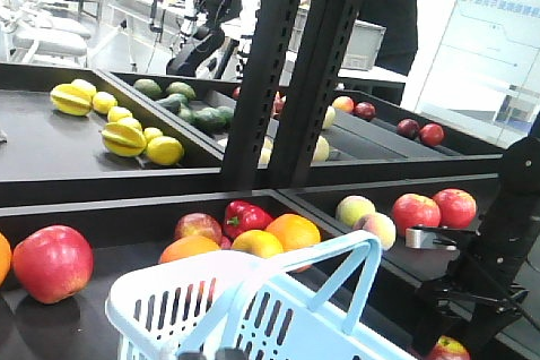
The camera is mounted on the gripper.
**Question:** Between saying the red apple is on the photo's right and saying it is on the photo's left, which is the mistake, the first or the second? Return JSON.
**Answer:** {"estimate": "the first"}

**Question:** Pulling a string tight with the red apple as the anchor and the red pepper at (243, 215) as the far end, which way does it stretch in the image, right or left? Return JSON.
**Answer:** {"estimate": "right"}

